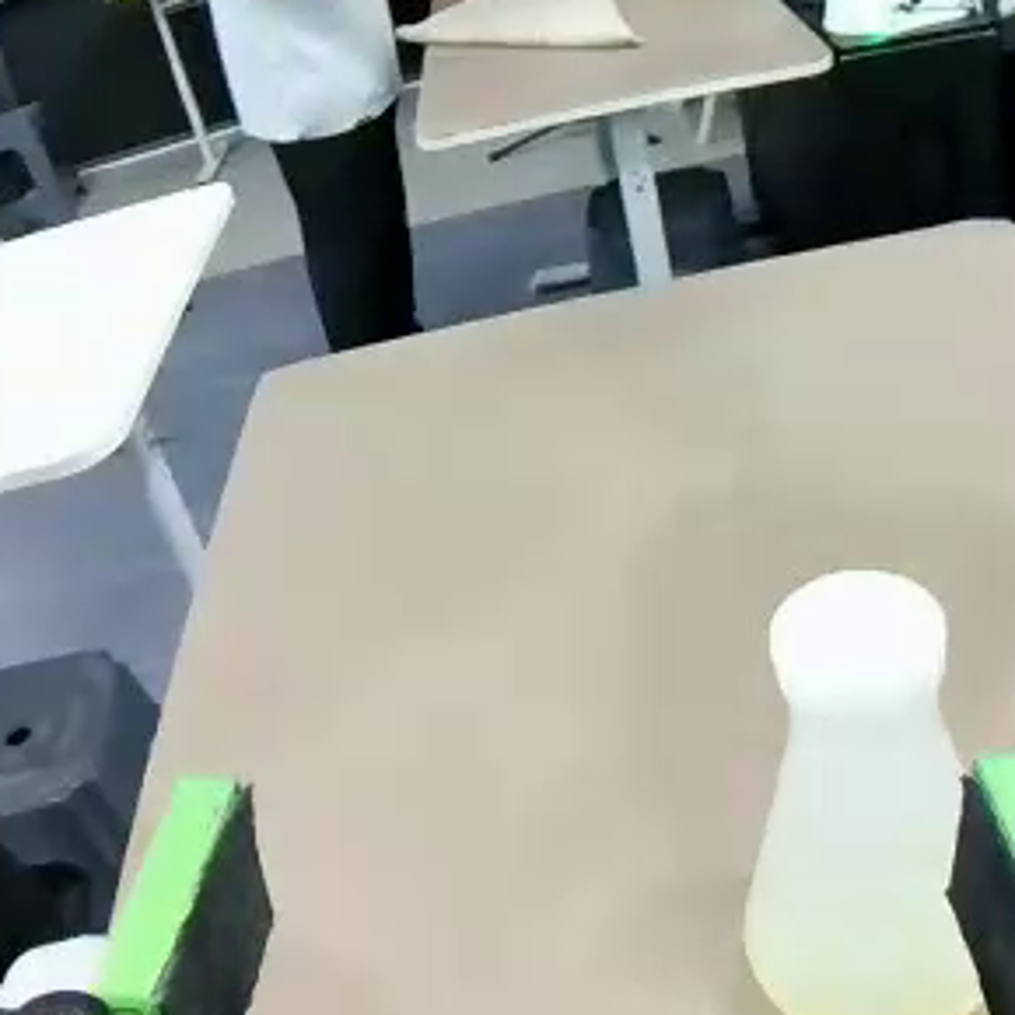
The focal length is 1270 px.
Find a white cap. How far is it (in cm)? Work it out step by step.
Pixel: (855, 642)
Endpoints: (771, 640), (946, 640)
Size in the image = 946 - 771 = 175 px
Actual size ≈ 5.1 cm
Depth = focal length * actual size / size in the image = 1270 * 5.1 / 175 = 37.0 cm
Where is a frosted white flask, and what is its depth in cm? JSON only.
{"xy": [855, 950], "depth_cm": 40.0}
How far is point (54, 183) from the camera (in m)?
4.749
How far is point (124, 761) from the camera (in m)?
1.380
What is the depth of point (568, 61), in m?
1.912
